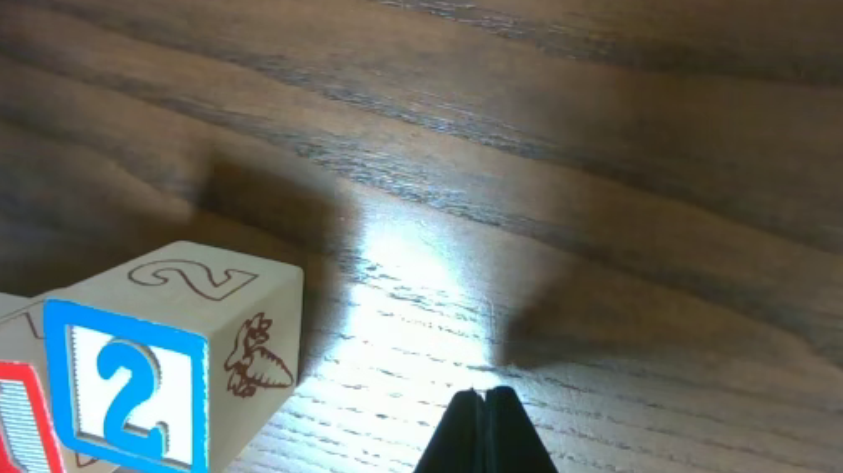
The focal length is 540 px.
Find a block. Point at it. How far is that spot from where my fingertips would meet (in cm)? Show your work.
Where the fingertips would meet: pixel (475, 429), depth ≈ 9.5 cm
Block: pixel (174, 330), depth ≈ 8.0 cm
Ahead = object depth - fingertip depth = 8.0 - 9.5 = -1.5 cm
Right of the fingertips ≈ -4.5 cm
Down from the fingertips ≈ -2.0 cm
Distance = √(ahead² + right² + down²) = √((-1.5)² + (-4.5)² + (-2.0)²) = 5.1 cm
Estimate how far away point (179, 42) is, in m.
0.101
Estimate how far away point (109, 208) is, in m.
0.114
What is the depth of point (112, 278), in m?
0.090
